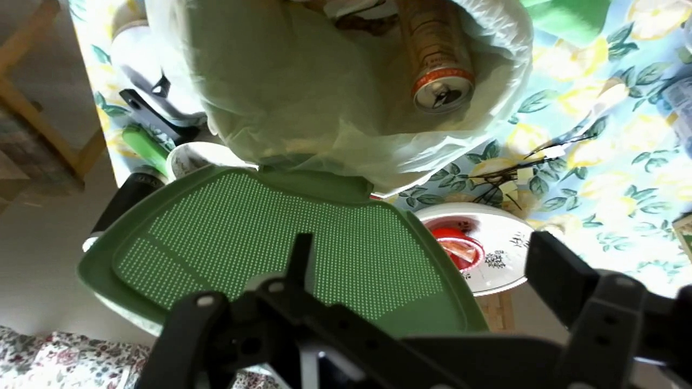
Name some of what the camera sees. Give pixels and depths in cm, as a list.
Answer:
- white bowl [513,265]: 84.9 cm
- red dish [470,262]: 82.4 cm
- lemon-patterned tablecloth [627,184]: 69.5 cm
- drink can [432,49]: 34.7 cm
- bin [232,71]: 34.8 cm

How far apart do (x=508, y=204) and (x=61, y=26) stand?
1.522m

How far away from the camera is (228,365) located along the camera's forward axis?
11.1 centimetres

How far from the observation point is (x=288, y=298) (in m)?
0.110

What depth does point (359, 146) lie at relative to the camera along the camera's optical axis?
35.6 centimetres

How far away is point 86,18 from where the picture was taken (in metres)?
0.532

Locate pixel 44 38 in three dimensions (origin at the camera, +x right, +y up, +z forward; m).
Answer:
(-1.056, 0.551, 1.375)

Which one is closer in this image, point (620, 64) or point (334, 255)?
point (334, 255)

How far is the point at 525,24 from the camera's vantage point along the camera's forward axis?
29.2cm

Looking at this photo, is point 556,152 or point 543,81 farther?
point 556,152

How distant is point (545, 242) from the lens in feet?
0.477

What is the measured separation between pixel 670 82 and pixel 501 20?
41.0 centimetres

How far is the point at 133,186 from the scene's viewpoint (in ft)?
2.384

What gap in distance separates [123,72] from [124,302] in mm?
454

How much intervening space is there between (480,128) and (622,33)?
0.302 meters

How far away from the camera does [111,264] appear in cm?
25.6

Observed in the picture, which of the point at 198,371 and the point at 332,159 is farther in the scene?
the point at 332,159

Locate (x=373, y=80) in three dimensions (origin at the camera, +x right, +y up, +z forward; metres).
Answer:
(0.025, 0.122, 0.412)
